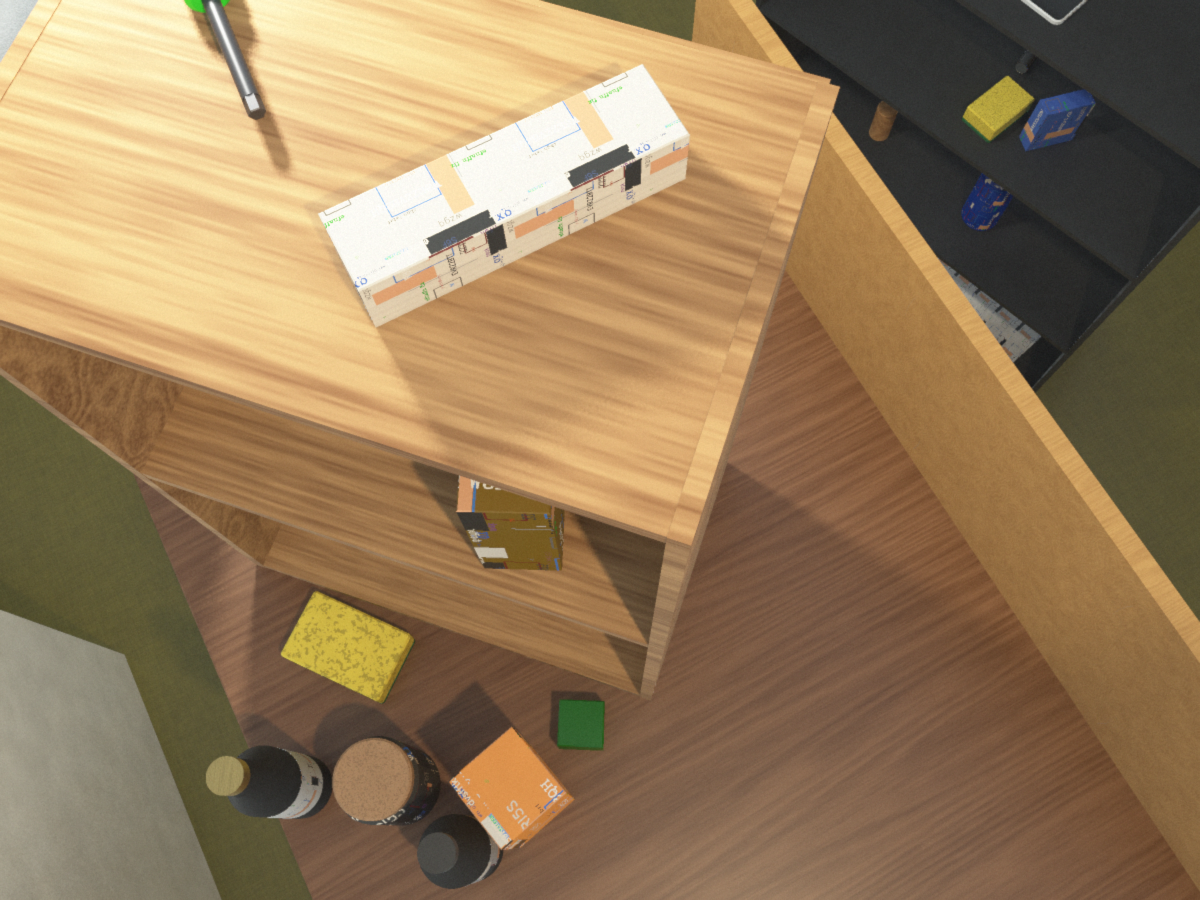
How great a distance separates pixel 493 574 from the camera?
0.834 m

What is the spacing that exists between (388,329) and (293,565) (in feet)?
2.199

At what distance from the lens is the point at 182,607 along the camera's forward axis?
6.583 ft

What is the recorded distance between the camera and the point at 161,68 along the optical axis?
0.605 metres

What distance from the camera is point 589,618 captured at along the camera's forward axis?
2.699 ft

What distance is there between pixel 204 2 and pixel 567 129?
0.722 ft

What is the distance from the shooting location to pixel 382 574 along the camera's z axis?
115.8cm

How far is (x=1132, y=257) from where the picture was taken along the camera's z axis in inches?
63.89

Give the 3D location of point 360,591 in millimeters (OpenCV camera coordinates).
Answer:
(-247, 146, 1153)

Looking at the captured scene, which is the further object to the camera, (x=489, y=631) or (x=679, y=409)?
(x=489, y=631)

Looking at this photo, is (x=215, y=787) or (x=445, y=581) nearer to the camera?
(x=215, y=787)

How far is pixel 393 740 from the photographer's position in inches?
38.76

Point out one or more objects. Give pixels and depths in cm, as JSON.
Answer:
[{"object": "box", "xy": [508, 194], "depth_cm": 53.1}]

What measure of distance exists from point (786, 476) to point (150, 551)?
52.48 inches

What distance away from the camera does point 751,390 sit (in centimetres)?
123.1

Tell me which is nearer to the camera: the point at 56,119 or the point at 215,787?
the point at 56,119

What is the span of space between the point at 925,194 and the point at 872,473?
0.934 meters

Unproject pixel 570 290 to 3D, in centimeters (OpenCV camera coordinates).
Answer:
(-1.5, -8.0, 55.9)
